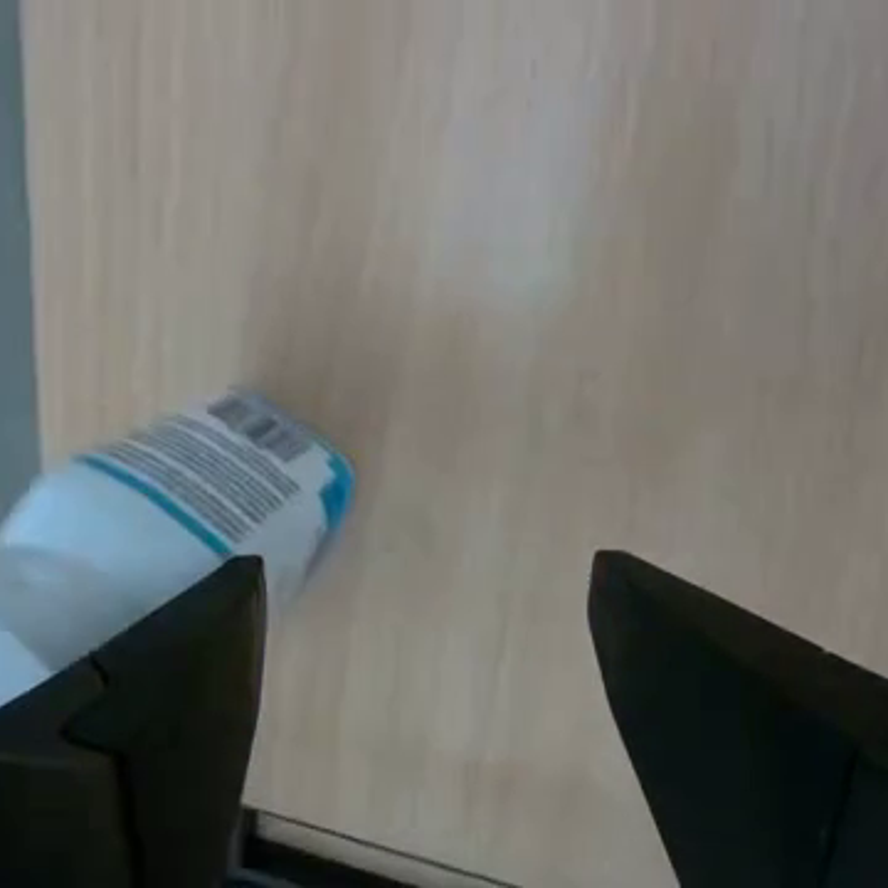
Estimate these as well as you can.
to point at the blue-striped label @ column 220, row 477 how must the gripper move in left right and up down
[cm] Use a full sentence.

The gripper is lined up with the blue-striped label @ column 220, row 477 once it moves 3.1 centimeters left and 0.8 centimeters up.

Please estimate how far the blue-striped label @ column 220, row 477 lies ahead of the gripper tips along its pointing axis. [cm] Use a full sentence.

Looking down the gripper's axis, the fingertips are behind the blue-striped label @ column 220, row 477 by 2.2 centimeters.

